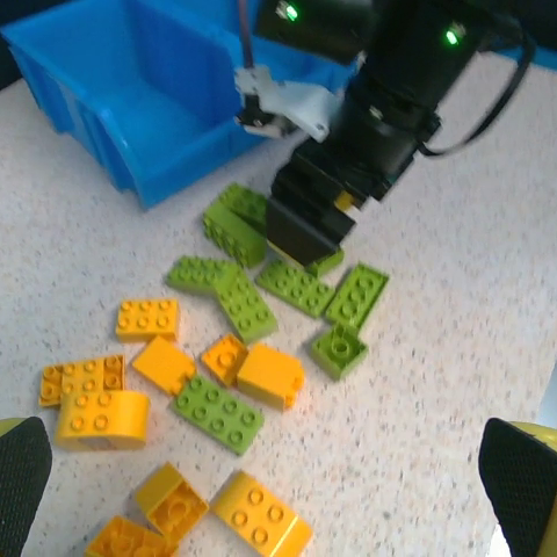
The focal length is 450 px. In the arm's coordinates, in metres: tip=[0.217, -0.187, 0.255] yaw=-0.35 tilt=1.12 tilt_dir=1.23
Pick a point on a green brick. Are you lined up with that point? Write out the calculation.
Green brick: at (207, 405)
Going straight down, the gripper lands: below the image
Offset right in the image ≈ -0.046 m
Offset up in the image ≈ 0.097 m
Image right, in the arm's axes = (cos(yaw), sin(yaw)) = (cos(-0.35), sin(-0.35)) = (0.939, -0.343)
Image up, in the arm's axes = (-sin(yaw), cos(yaw)) = (0.343, 0.939)
Move = offset right × image right + offset up × image up = -0.046 × (0.939, -0.343) + 0.097 × (0.343, 0.939) = (-0.010, 0.107) m
New position = tip + move = (0.217, -0.187) + (-0.010, 0.107) = (0.207, -0.080) m
Distance to move = √((-0.010)² + 0.107²) = 0.107 m
Lined up (within 0.02 m)? 0.107 ≥ 0.02, so no
